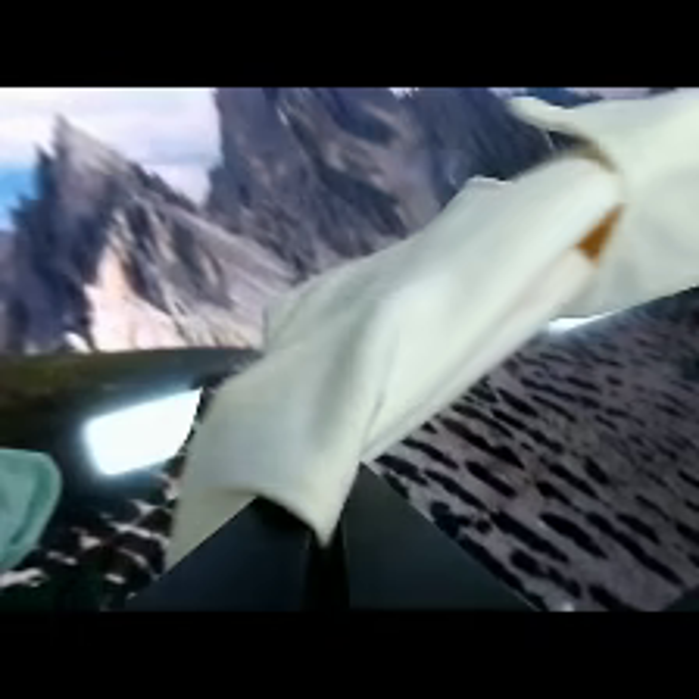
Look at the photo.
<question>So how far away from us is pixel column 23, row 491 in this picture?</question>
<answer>48.4 cm</answer>
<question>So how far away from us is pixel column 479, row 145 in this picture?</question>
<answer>77.7 cm</answer>
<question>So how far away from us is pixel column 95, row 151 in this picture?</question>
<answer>59.9 cm</answer>
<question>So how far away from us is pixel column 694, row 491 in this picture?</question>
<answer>74.3 cm</answer>
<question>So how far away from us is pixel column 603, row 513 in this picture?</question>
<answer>68.9 cm</answer>
